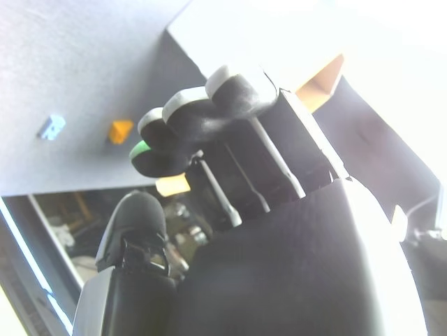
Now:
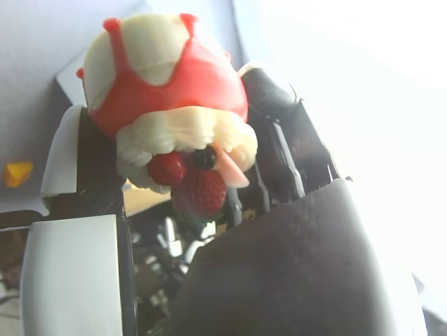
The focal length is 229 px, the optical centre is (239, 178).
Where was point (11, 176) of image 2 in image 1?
[117, 132]
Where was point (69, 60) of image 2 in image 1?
[179, 11]
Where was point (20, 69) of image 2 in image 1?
[141, 20]
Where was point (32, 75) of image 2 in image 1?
[148, 27]
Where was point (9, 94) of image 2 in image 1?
[128, 46]
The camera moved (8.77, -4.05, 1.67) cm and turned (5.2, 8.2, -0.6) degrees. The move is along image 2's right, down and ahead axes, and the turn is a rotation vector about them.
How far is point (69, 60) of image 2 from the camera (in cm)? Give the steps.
Same point in image 1: (179, 11)
Lens distortion: small
Corrected for the turn = (179, 11) rotated by (-5.2, -8.2, 0.6) degrees = (149, 33)
Parallax in x = 149 - 69 = 80 px
Pixels from centre = 149 - 239 = -90 px
Depth = (focal length · move right - pixels from centre · move ahead) / parallax = (229 · 8.77 - (-90) · 1.67) / 80 = (2008.33 - (-150.3)) / 80 = 2158.63 / 80 = 27.0 cm
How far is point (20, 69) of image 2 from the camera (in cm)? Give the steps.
Same point in image 1: (141, 20)
Lens distortion: too large to triangulate
Depth by eye ≈ 23.6 cm
